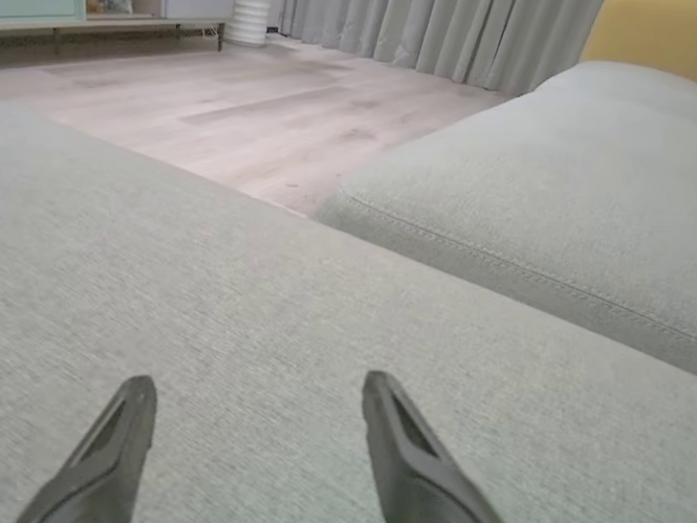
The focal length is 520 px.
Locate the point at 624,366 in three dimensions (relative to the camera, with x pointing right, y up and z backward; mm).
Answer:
(140, -55, -287)

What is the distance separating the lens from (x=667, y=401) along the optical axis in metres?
0.265

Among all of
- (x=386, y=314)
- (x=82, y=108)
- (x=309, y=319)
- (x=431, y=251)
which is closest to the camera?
(x=309, y=319)

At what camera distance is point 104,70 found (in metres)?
2.158

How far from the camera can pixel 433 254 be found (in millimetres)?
508

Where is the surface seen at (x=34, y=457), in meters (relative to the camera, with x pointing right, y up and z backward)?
(-0.095, -0.059, -0.137)

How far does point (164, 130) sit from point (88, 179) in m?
1.431

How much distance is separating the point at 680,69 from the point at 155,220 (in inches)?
102.72

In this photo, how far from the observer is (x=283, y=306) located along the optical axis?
0.243 meters

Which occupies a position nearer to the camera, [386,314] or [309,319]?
[309,319]

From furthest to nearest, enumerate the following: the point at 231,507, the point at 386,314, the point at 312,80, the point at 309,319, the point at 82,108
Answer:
the point at 312,80 → the point at 82,108 → the point at 386,314 → the point at 309,319 → the point at 231,507

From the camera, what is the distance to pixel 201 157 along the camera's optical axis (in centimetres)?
150.7

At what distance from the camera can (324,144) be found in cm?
185.9

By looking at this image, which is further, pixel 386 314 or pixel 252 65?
pixel 252 65

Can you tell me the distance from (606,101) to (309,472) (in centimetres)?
124.7

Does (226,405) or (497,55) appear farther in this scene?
(497,55)

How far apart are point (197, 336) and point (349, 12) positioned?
3.840 m

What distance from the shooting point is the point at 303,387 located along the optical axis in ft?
0.635

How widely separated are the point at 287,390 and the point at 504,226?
0.371 meters

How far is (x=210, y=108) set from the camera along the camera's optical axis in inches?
77.21

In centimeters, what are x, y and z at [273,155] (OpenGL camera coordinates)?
(-23.6, 32.3, -164.5)

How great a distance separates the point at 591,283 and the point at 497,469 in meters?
0.332

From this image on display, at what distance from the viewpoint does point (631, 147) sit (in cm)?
83.8
